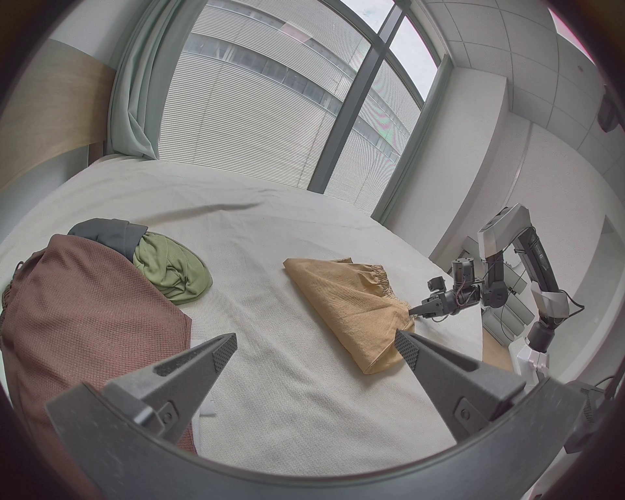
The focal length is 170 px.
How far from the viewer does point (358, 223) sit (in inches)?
39.88

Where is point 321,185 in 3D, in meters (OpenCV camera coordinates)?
(0.087, -0.587, 1.458)

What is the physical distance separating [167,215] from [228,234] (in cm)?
15.9

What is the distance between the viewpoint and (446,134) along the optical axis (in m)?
1.40

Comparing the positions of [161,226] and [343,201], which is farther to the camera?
[343,201]

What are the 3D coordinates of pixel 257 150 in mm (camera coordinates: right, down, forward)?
(-387, -712, 1060)

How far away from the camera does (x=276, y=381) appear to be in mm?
168

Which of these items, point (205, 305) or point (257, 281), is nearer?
point (205, 305)

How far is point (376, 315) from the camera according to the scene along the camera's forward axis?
0.27 meters

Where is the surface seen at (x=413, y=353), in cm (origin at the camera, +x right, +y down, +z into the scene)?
(5.2, 5.2, 7.0)

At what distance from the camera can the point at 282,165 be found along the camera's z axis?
123.9cm

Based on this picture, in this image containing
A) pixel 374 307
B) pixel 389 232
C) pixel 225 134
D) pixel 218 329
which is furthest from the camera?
pixel 389 232

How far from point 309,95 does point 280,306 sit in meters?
1.47

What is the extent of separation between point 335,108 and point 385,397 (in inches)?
68.63

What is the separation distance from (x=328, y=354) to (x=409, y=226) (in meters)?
2.08

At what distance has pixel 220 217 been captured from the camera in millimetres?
420

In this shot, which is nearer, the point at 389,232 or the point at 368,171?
the point at 389,232

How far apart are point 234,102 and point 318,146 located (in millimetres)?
765

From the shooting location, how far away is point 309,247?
479mm

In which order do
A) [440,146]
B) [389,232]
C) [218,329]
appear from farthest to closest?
1. [440,146]
2. [389,232]
3. [218,329]

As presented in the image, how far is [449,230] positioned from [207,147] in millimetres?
2424

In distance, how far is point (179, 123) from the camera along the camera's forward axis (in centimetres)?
66.7

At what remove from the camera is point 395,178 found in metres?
1.81
